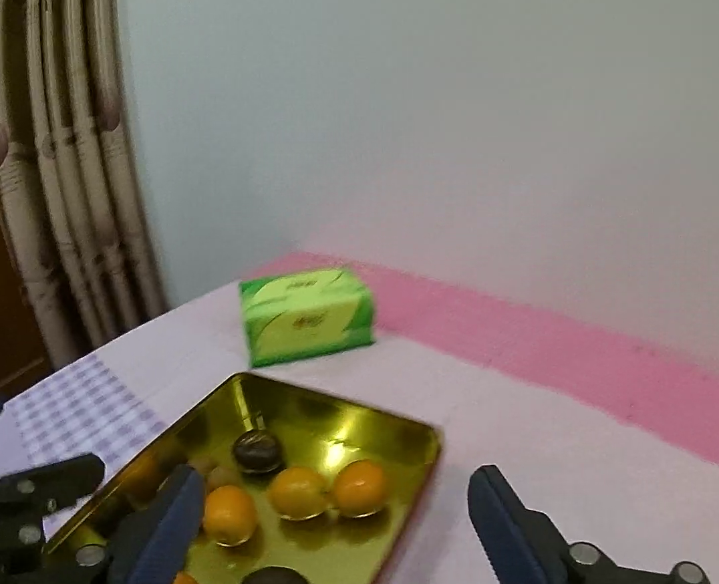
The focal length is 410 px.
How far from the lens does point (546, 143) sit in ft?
1.353

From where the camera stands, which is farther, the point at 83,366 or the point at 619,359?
the point at 83,366

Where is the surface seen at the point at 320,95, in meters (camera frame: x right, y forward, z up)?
(-0.054, 0.581, 0.304)

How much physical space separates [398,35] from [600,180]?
304mm

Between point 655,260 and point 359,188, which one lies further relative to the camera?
point 359,188

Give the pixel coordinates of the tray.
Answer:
(409, 519)

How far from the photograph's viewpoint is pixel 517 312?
490mm

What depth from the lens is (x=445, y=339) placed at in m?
0.443

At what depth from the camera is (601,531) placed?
21.0 centimetres

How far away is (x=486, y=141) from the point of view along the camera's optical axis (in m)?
0.458

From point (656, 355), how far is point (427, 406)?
300mm

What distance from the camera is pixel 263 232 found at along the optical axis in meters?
0.791

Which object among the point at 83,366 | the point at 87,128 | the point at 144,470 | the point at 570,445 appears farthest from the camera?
the point at 87,128

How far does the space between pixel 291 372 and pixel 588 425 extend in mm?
286

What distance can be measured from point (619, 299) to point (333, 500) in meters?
0.391

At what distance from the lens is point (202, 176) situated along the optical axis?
855mm

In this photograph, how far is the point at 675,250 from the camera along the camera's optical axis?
1.154 feet

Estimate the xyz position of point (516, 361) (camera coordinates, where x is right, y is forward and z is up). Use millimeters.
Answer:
(161, 398, -67)
